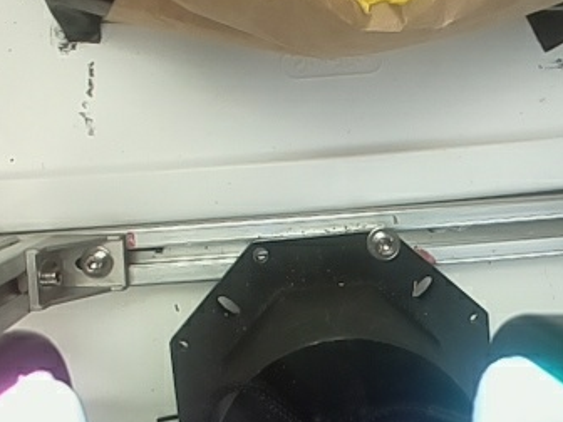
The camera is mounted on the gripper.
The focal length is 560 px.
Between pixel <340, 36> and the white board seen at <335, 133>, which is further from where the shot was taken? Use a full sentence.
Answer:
Comparing the white board seen at <335, 133> with pixel <340, 36>, the object at greater depth is the white board seen at <335, 133>.
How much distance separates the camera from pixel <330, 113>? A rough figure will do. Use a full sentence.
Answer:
The depth of pixel <330, 113> is 29 cm.
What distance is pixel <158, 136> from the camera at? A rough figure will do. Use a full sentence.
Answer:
The camera is separated from pixel <158, 136> by 29 cm.
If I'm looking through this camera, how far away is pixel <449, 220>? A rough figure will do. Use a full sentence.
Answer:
Pixel <449, 220> lies at roughly 29 cm from the camera.
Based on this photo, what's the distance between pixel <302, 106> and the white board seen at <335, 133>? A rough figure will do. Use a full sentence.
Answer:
Measured point to point, pixel <302, 106> and the white board seen at <335, 133> are 2 cm apart.
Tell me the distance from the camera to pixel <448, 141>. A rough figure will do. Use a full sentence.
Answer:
The scene depth at pixel <448, 141> is 29 cm.
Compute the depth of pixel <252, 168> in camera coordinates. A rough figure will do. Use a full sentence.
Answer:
The scene depth at pixel <252, 168> is 29 cm.
